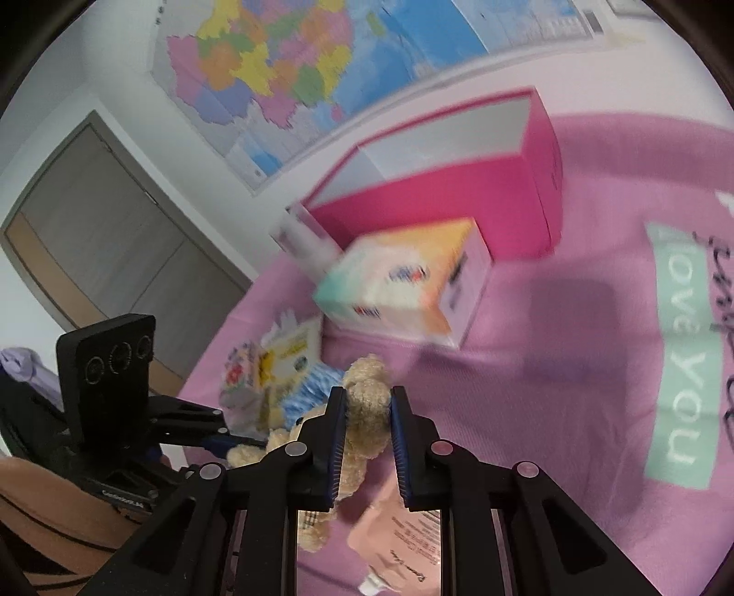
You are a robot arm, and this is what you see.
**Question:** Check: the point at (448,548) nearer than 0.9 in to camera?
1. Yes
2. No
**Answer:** 2. No

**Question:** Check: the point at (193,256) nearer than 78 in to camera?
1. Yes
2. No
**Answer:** 1. Yes

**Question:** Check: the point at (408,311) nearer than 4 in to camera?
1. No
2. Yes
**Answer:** 1. No

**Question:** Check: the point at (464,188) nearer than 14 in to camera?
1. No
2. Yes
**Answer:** 2. Yes

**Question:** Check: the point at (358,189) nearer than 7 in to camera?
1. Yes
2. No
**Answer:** 2. No

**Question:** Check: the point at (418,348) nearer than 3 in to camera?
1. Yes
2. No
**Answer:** 2. No

